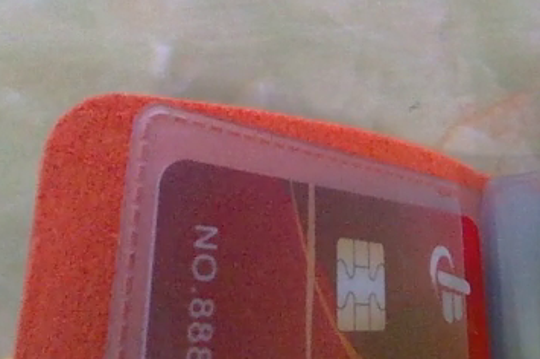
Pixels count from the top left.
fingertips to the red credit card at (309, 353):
3 cm
